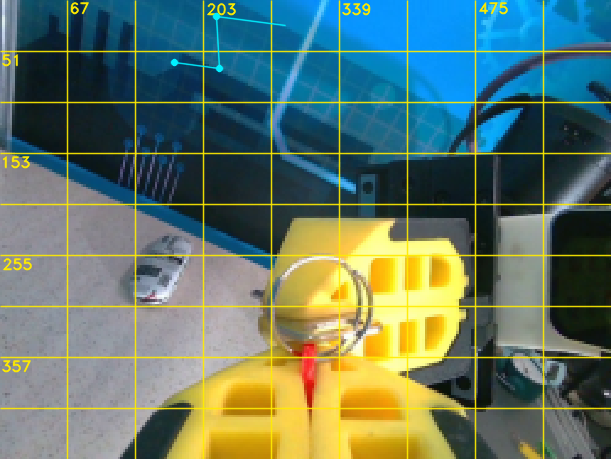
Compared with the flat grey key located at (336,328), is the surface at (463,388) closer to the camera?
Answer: no
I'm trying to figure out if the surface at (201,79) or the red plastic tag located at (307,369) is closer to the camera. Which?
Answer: red plastic tag located at (307,369)
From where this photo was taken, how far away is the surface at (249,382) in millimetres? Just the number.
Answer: 71
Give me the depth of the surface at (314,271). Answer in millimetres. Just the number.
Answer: 95
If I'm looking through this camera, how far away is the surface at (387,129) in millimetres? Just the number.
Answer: 655
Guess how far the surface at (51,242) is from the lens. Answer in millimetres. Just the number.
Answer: 563
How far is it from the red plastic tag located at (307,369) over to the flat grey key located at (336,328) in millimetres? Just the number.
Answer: 15
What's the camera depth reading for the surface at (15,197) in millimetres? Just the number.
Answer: 607
